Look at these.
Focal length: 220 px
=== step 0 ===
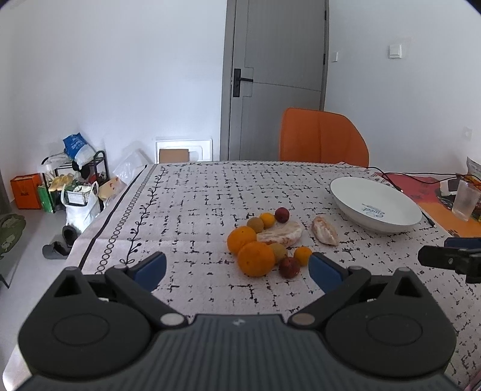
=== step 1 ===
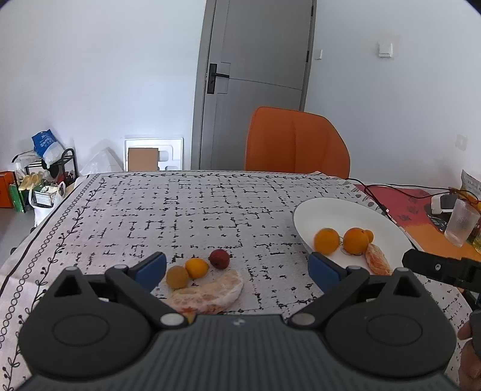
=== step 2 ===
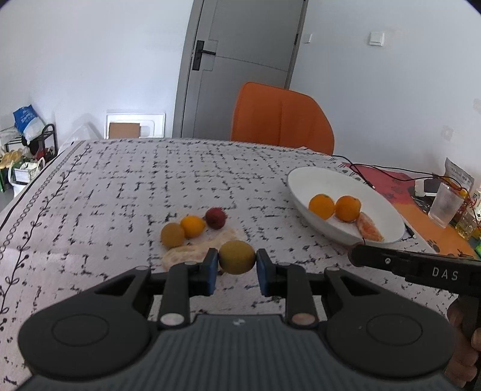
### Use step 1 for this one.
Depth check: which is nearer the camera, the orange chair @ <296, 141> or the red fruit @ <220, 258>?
The red fruit.

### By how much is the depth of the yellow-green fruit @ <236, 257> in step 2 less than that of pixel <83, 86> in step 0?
121.4 cm.

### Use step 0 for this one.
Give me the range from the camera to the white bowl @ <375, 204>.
41.6 cm.

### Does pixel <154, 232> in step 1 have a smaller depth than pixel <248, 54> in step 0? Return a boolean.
True

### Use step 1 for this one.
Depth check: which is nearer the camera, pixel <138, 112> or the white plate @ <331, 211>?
The white plate @ <331, 211>.

